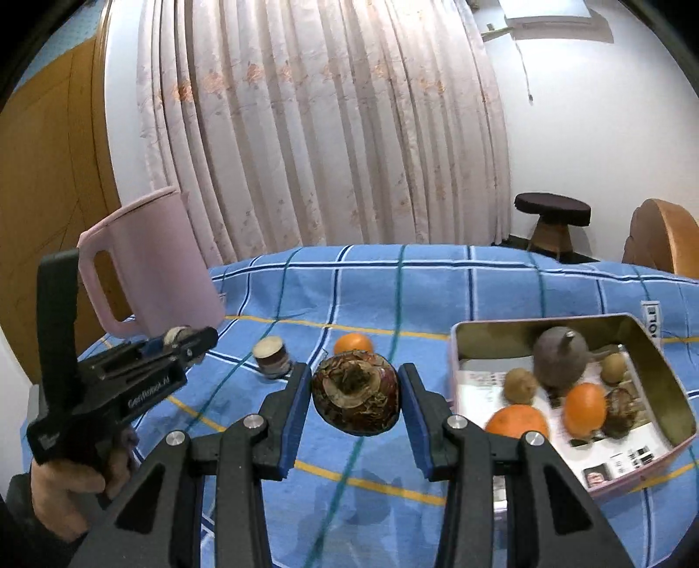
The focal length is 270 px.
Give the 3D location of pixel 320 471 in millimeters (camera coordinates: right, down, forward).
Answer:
(-22, 118, 158)

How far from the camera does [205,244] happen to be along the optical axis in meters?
0.813

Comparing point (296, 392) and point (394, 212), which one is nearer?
point (296, 392)

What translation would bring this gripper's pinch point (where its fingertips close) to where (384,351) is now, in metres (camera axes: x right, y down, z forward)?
(0.030, 0.013, 0.126)

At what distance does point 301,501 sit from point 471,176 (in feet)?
6.585

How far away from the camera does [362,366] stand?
0.360 ft

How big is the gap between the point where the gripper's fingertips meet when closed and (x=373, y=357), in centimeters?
2.0

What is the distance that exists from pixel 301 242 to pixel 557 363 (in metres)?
0.999

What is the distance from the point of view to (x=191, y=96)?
1.958 feet

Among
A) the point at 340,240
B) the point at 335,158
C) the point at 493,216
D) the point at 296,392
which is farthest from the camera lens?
the point at 493,216

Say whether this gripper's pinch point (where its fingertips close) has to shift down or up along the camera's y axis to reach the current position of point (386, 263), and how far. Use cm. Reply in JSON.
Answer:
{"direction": "up", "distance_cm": 7.9}

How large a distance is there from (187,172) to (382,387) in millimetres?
930

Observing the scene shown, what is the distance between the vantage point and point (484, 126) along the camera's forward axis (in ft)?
4.959

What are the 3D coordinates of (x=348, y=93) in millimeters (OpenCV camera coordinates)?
(-17, -934, 945)

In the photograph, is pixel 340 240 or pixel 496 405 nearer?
pixel 496 405

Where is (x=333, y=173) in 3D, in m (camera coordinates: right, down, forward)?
(-0.081, -0.553, 1.072)

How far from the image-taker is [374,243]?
4.297 ft

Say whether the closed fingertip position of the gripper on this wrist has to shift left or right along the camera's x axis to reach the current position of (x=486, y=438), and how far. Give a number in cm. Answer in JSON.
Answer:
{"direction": "right", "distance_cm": 4.0}

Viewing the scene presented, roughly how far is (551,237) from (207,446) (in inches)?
80.95

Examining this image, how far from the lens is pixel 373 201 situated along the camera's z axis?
121.8 centimetres

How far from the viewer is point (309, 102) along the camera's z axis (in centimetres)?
90.6

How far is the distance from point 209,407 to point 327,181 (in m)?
1.068

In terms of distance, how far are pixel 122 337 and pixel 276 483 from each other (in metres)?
0.306

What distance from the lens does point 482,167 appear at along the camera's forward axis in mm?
1602

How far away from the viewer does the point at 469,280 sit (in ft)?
0.844

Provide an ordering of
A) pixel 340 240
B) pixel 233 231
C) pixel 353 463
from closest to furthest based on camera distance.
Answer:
pixel 353 463, pixel 233 231, pixel 340 240

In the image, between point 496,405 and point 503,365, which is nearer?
point 496,405
